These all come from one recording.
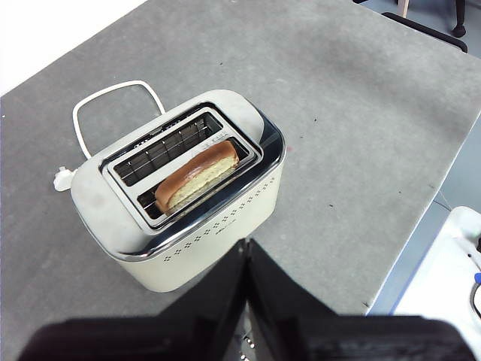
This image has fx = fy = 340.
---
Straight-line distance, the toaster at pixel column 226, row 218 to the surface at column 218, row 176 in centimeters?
5.5 cm
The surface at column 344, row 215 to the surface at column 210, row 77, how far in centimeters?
39.8 cm
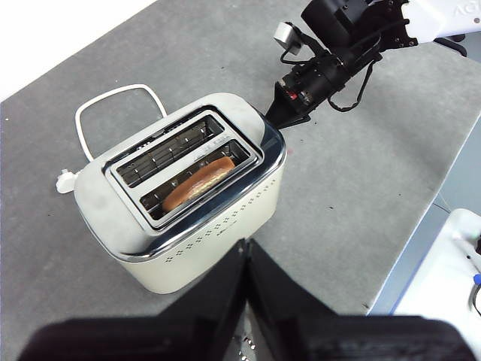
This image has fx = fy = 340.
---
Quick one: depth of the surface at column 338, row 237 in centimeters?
55.8 cm
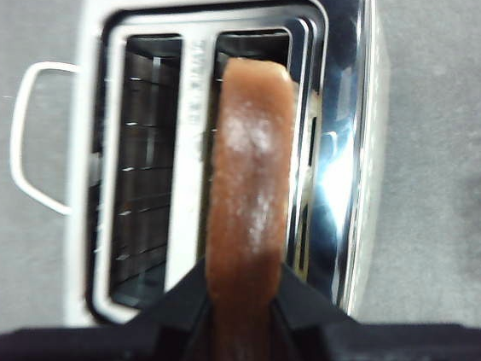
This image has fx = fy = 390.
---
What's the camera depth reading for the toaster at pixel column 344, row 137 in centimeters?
15.8 cm
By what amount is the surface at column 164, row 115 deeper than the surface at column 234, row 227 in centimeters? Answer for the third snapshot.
15.7 cm
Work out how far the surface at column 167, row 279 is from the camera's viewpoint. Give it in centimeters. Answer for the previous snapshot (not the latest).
43.9 cm
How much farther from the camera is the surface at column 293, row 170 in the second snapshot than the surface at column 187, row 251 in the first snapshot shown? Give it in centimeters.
21.7 cm
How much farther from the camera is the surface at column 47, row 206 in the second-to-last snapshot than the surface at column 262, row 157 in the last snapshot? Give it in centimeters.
49.4 cm
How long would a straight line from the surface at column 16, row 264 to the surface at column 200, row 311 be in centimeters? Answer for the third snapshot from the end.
56.2 cm
